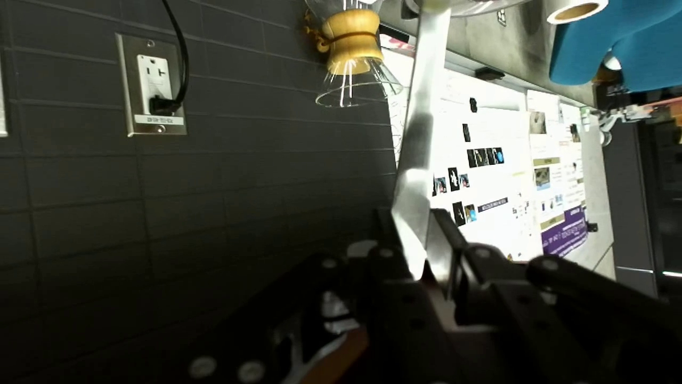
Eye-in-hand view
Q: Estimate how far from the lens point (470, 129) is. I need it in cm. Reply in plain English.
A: Point (470, 129) appears at a camera distance of 143 cm.
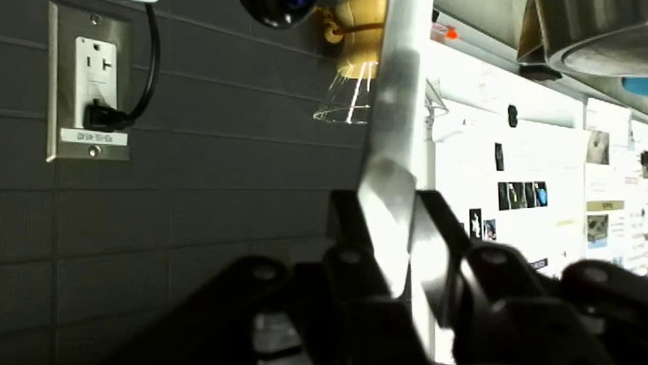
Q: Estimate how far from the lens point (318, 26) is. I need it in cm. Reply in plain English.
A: Point (318, 26) appears at a camera distance of 63 cm.
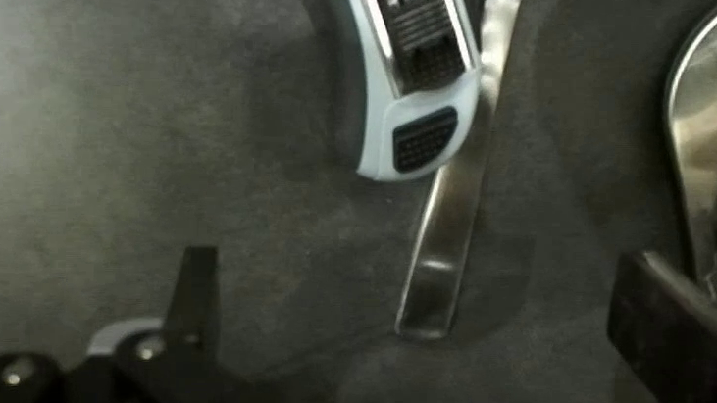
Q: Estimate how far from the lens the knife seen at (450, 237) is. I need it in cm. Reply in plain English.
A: The knife seen at (450, 237) appears at a camera distance of 24 cm.
